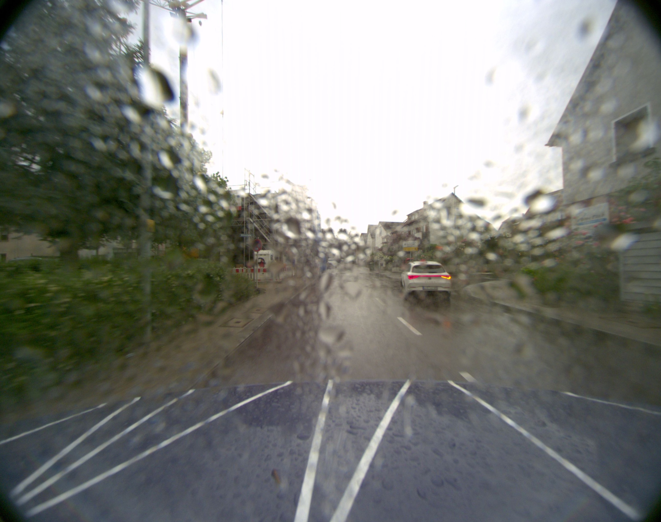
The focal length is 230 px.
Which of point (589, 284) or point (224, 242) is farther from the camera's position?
point (224, 242)

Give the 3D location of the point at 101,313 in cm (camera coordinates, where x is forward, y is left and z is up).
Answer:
(320, 317, -69)

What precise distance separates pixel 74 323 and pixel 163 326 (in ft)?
5.43

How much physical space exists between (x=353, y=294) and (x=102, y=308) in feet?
28.8

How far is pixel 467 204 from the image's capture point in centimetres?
3487

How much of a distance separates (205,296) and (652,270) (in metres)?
10.3

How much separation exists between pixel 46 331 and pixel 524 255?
31.5 meters

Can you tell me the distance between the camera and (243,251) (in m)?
20.6

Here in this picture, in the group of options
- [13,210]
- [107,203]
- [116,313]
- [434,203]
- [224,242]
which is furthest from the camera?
[434,203]

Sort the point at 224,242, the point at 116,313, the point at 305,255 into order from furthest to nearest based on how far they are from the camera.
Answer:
the point at 305,255
the point at 224,242
the point at 116,313

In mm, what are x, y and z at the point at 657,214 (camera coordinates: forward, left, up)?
(5924, -8320, 1259)

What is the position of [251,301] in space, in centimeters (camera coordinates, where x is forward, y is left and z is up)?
(907, 313, -146)

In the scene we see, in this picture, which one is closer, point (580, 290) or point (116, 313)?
point (116, 313)

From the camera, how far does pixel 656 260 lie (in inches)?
198

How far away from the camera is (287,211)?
63.0 ft

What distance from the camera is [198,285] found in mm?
5496

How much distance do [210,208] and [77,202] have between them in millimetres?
5240

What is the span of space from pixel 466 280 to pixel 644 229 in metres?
18.4

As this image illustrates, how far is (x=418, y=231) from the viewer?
123 feet

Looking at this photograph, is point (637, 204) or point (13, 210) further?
point (637, 204)

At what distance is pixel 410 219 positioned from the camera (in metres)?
41.2

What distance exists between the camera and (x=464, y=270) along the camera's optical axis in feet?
73.2

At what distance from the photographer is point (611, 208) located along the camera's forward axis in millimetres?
8382
